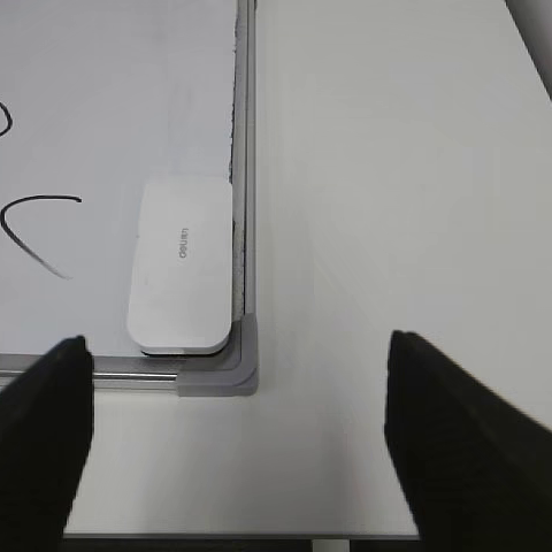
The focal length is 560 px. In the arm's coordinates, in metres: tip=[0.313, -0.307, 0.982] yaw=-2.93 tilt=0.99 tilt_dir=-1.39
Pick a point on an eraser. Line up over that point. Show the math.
Eraser: at (182, 265)
Going straight down, the gripper lands at: (216, 514)
Gap right in the picture ≈ -0.023 m
Gap up in the picture ≈ 0.141 m
Picture right, in the arm's axes = (cos(yaw), sin(yaw)) = (cos(-2.93), sin(-2.93)) = (-0.978, -0.210)
Picture up, in the arm's axes = (-sin(yaw), cos(yaw)) = (0.210, -0.978)
Move = gap right × picture right + gap up × picture up = -0.023 × (-0.978, -0.210) + 0.141 × (0.210, -0.978) = (0.052, -0.133) m
Goal = tip + move = (0.313, -0.307) + (0.052, -0.133) = (0.365, -0.440) m
Distance to move = √(0.052² + (-0.133)²) = 0.143 m
Lined up before the move (within 0.02 m)? 0.143 ≥ 0.02, so no
